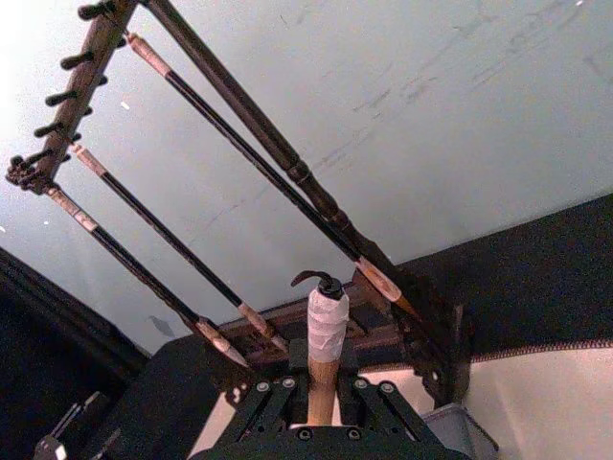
Which has more distance from the camera: the surface at 76,362 or the surface at 542,424? Format: JSON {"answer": "surface at 76,362"}
What depth would a depth sensor at the camera report for the surface at 351,255, in cm? A rough figure will do. Format: JSON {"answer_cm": 24}
How much distance separates the camera from the surface at 41,377, in cm? A rough figure will do. Format: JSON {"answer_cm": 88}
Based on this photo, what's the distance between the surface at 76,362 and the surface at 542,424, in cm? A rough figure will do. Format: JSON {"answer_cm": 103}
